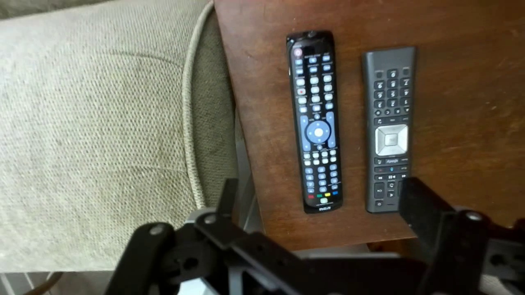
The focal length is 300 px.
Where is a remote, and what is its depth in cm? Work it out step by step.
Pixel: (317, 123)
Opposite edges: (309, 31), (322, 211)
Apparent size = sqrt((322 - 309)**2 + (211 - 31)**2) = 180 px
Actual size ~ 20.6 cm
Distance = focal length * actual size / apparent size = 300 * 20.6 / 180 = 34.3 cm
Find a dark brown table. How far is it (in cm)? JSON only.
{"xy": [463, 135], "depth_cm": 34.3}
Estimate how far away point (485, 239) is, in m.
0.097
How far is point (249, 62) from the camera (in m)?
0.338
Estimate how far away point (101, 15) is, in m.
0.313
